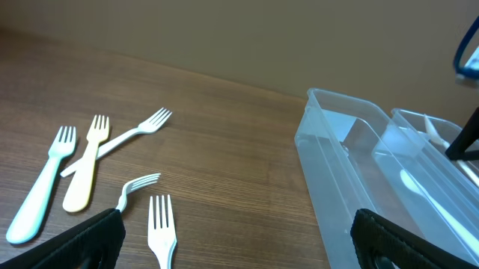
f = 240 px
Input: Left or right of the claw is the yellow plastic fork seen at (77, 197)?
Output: left
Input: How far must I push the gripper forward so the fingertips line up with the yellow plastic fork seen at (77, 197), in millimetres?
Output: about 124 millimeters
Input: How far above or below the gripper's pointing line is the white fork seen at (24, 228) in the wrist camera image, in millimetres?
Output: 95 millimeters down
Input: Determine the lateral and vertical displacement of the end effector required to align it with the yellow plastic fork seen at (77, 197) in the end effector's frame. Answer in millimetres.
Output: 167 millimeters to the left, 95 millimeters down
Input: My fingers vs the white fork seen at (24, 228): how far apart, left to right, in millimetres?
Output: 190 millimeters to the left
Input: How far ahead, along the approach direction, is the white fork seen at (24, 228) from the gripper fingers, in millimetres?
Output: about 83 millimeters
